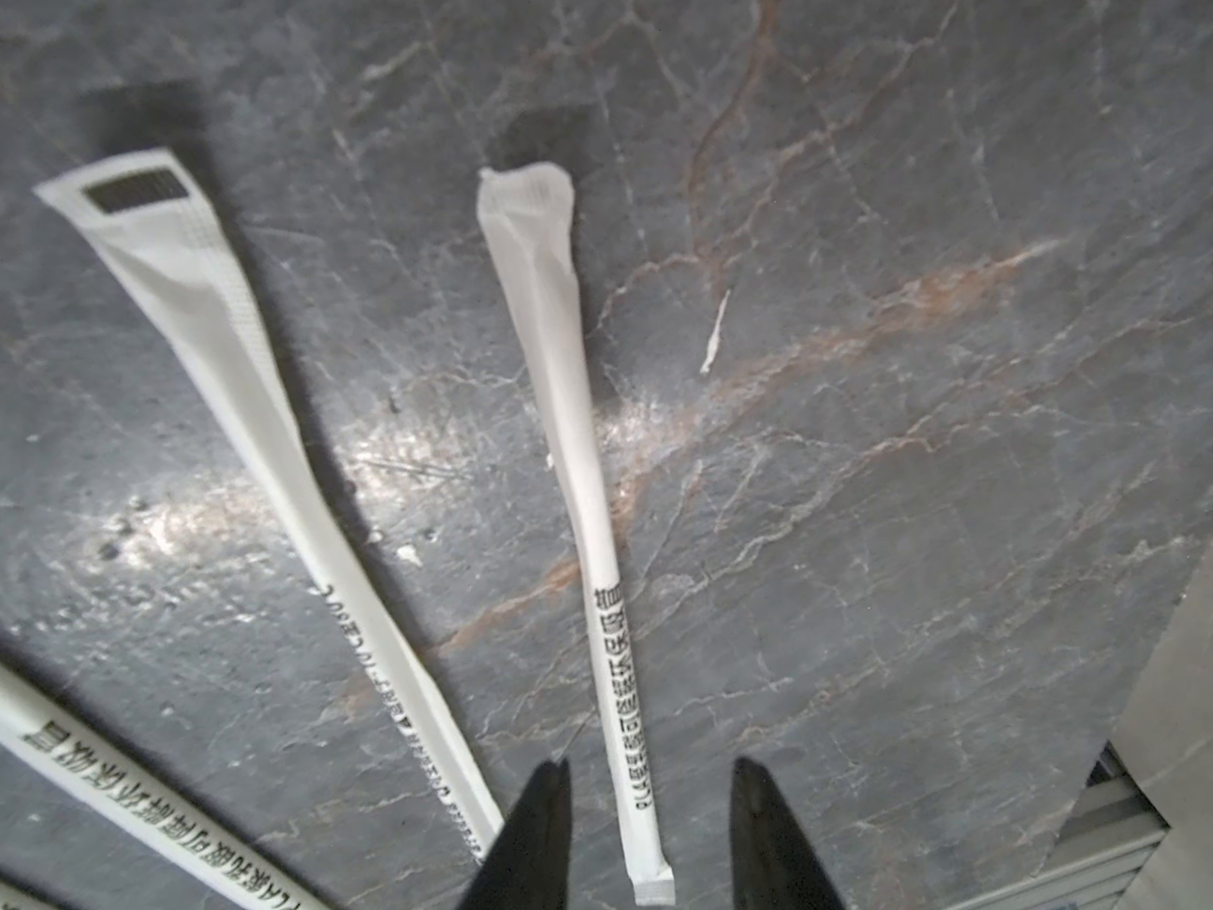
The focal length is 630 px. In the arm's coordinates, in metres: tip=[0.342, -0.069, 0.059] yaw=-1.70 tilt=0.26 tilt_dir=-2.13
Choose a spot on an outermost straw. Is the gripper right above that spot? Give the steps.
Outermost straw: at (572, 414)
Going straight down, the gripper lands at: (614, 566)
Gap right in the picture ≈ -0.006 m
Gap up in the picture ≈ 0.036 m
Picture right, in the arm's axes = (cos(yaw), sin(yaw)) = (cos(-1.70), sin(-1.70)) = (-0.129, -0.992)
Picture up, in the arm's axes = (-sin(yaw), cos(yaw)) = (0.992, -0.129)
Move = gap right × picture right + gap up × picture up = -0.006 × (-0.129, -0.992) + 0.036 × (0.992, -0.129) = (0.036, 0.001) m
New position = tip + move = (0.342, -0.069) + (0.036, 0.001) = (0.378, -0.068) m
Distance to move = √(0.036² + 0.001²) = 0.036 m
Lined up (within 0.02 m)? 0.036 ≥ 0.02, so no
